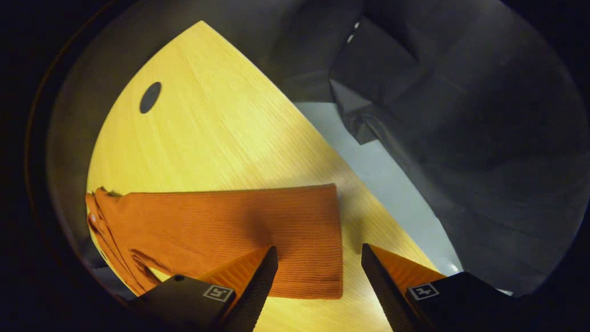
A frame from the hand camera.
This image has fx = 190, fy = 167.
[request] For the log: distance between the light yellow wooden tabletop at pixel (x=211, y=127) and the spot at pixel (x=343, y=188)? (Unit: inches) Leave out the unit.
[reply] 5.1
[request] how far between the spot at pixel (x=219, y=256) and the spot at pixel (x=217, y=85)
(Unit: inches) Leave out the unit.
[reply] 7.3
[request] camera to the spot at pixel (x=309, y=270) distance pls
(Unit: inches) Leave out the unit.
[reply] 5.1
[request] Checking: how far is the spot at pixel (x=217, y=85) from my camera right now? (Unit: inches) Leave out the unit.
[reply] 6.1
[request] i need the depth for the light yellow wooden tabletop at pixel (x=211, y=127)
(Unit: inches) Leave out the unit.
[reply] 6.1
